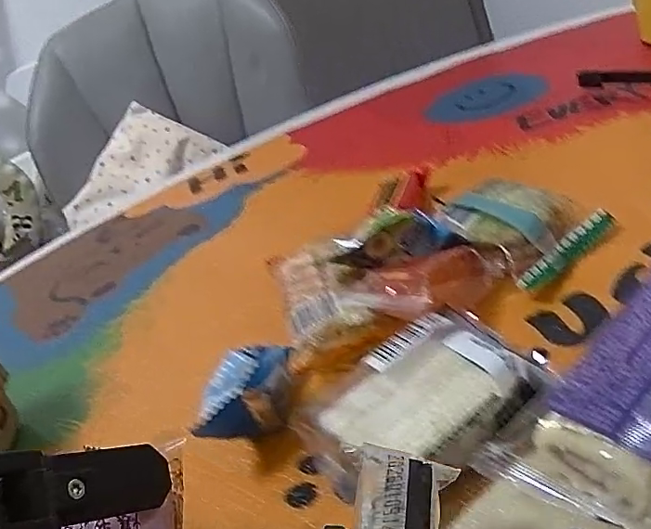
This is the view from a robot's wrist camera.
The range from the camera to point (12, 95) is 169.6 cm.
The camera's distance to point (41, 25) comes out to 175.2 cm.
In this image, the depth of point (583, 520) is roughly 18.4 cm.
Seen from the camera, point (250, 54) lies at a depth of 103.6 cm.
Looking through the camera, point (530, 222) is about 29.0 cm away.
The camera sees point (429, 5) at a depth of 194.4 cm.
Along the camera's viewing axis, point (181, 188) is 56.7 cm out.
